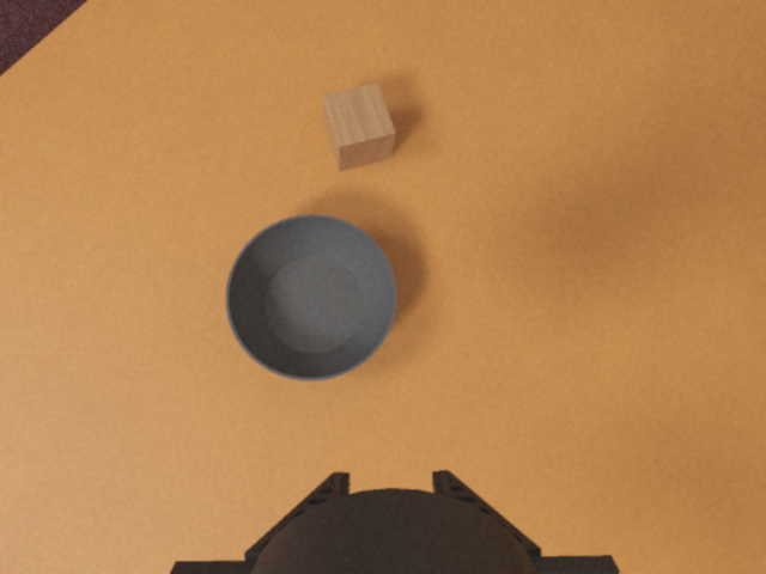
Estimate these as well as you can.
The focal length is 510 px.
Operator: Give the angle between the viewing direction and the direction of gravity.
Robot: 13 degrees.
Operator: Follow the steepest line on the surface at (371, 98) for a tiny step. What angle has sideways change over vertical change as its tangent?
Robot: 90 degrees.
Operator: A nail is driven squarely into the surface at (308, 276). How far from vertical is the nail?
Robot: 0 degrees.
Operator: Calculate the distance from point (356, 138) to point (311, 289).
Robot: 0.100 m.
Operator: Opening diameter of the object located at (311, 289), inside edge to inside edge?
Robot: 0.096 m.
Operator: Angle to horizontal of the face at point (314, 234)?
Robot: 57 degrees.
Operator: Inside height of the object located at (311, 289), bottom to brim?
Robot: 0.030 m.
